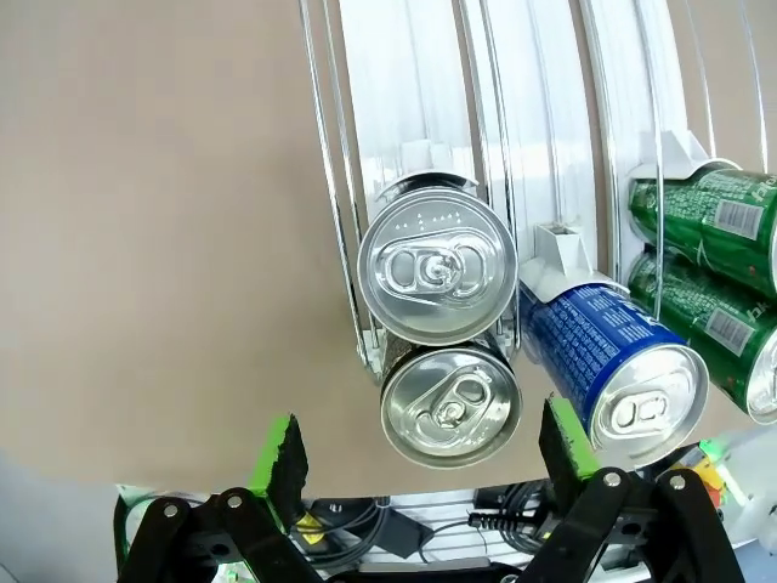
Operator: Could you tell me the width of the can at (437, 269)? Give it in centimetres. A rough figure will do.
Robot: roughly 5 centimetres
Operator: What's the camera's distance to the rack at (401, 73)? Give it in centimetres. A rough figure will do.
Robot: roughly 23 centimetres
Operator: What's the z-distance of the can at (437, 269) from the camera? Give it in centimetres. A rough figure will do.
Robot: roughly 14 centimetres
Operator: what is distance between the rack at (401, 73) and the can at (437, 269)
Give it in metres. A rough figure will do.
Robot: roughly 0.15 metres
